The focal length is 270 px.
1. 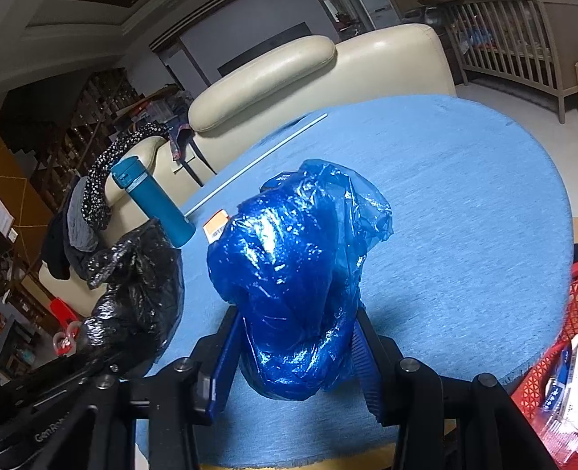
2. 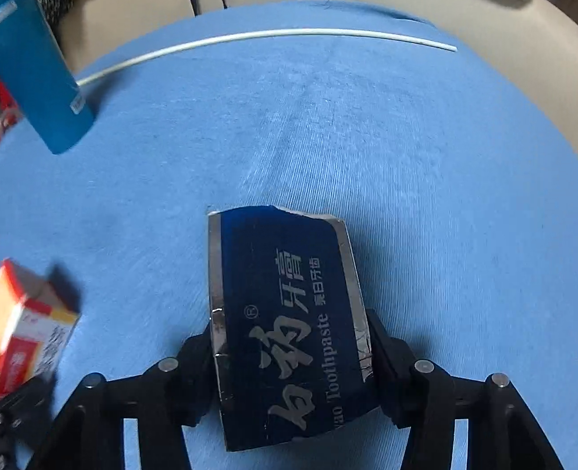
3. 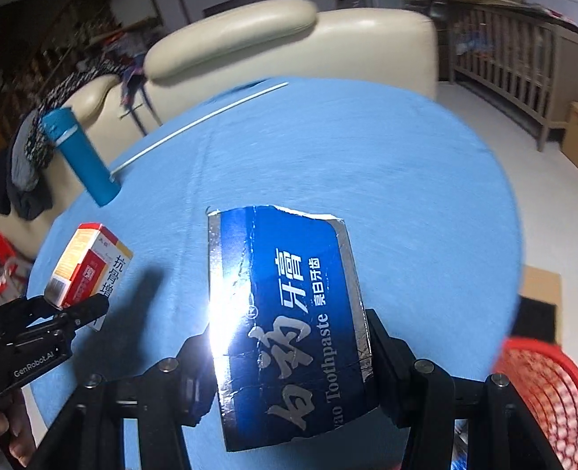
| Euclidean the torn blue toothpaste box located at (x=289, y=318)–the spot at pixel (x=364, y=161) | 295 mm. |
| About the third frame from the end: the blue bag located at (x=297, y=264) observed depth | 85 mm. |
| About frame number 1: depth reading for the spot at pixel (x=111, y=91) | 3337 mm. |
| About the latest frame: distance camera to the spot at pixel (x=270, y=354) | 82 mm. |
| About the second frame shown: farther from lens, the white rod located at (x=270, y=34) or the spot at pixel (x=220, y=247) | The white rod located at (x=270, y=34). |
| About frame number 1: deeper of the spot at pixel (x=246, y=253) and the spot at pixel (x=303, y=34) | The spot at pixel (x=303, y=34). |
